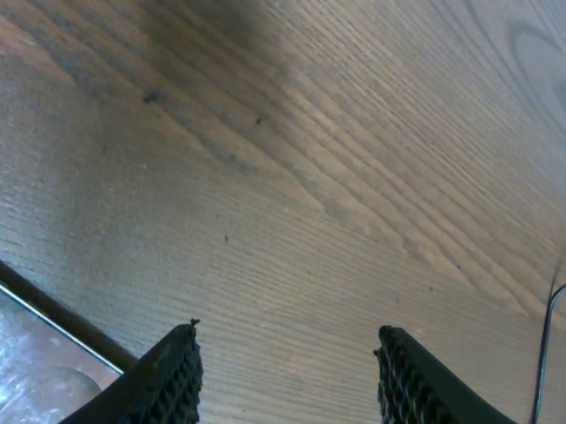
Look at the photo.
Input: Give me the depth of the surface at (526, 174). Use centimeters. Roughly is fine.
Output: 38 cm
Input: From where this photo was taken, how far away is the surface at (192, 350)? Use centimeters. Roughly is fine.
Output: 8 cm
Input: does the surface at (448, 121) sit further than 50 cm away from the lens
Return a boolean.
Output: false
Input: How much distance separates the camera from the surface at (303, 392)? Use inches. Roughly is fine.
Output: 10 in
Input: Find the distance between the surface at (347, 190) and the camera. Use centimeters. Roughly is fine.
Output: 27 cm
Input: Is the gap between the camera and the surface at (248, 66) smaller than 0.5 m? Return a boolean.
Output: true
